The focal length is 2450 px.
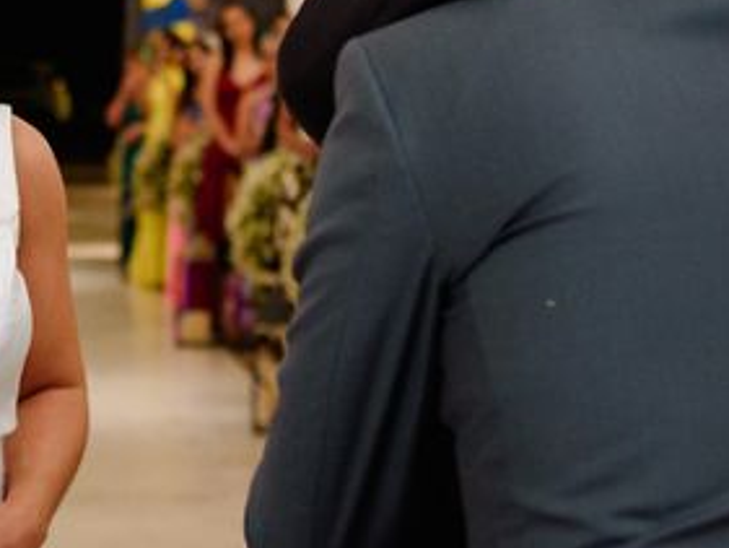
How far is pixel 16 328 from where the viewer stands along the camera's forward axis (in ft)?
10.2

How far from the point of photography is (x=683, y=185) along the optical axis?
1.77m

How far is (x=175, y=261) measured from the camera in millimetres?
15838

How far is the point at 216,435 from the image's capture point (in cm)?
1108

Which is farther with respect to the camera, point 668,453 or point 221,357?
point 221,357

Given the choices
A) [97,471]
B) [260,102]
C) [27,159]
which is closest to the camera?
[27,159]

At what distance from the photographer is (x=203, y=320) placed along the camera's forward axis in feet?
48.6

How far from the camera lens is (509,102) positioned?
180 centimetres

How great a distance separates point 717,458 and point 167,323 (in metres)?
14.1

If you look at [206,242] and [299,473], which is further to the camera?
[206,242]

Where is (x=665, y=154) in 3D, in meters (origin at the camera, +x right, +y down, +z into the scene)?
(0.22, -0.09, 1.77)

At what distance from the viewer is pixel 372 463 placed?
1904 millimetres

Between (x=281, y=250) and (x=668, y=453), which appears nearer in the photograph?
(x=668, y=453)

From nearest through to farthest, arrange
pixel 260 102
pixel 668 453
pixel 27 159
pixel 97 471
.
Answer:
1. pixel 668 453
2. pixel 27 159
3. pixel 97 471
4. pixel 260 102

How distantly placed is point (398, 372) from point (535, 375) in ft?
0.36

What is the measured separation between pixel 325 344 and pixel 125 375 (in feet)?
36.8

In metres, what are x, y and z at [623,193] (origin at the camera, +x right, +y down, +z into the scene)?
(0.19, -0.06, 1.78)

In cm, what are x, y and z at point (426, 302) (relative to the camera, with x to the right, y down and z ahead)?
(5, 2, 183)

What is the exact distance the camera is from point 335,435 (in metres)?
1.88

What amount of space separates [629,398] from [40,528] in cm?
147

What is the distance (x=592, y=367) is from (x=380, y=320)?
162 mm

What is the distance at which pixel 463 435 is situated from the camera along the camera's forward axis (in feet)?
6.16

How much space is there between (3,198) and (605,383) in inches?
60.3
